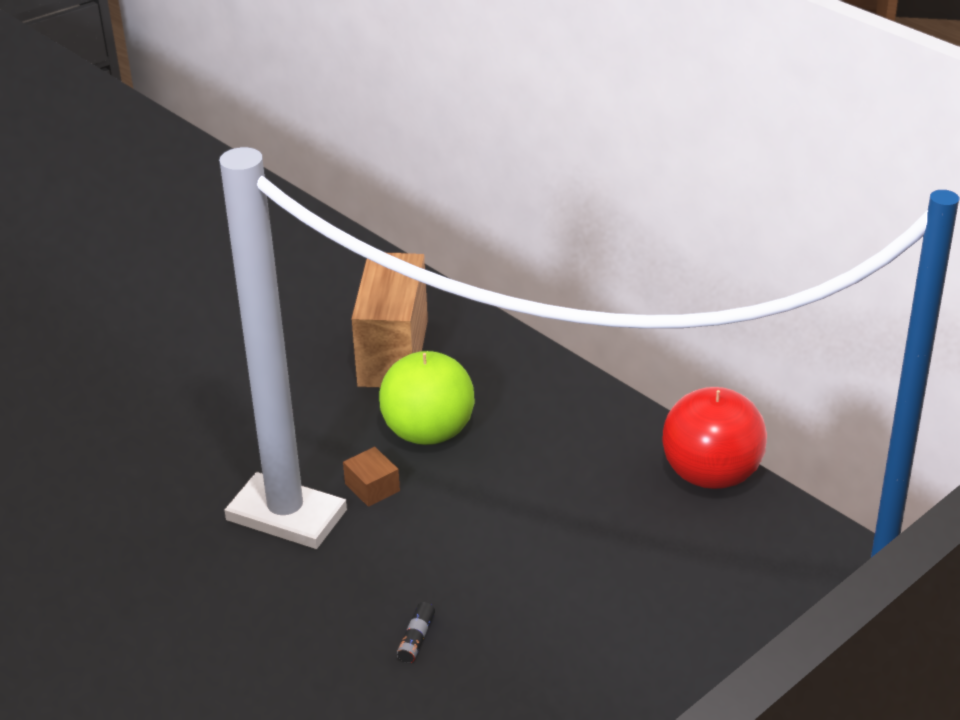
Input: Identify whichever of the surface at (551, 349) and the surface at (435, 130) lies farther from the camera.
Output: surface at (435, 130)
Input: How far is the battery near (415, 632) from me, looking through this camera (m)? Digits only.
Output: 1.27
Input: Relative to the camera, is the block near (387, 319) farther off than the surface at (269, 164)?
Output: No
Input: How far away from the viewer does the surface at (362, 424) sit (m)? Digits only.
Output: 1.48
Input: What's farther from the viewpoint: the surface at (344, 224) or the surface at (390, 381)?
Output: surface at (344, 224)
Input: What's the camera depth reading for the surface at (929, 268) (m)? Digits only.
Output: 0.99
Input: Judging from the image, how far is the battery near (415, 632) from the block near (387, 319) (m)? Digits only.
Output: 0.32
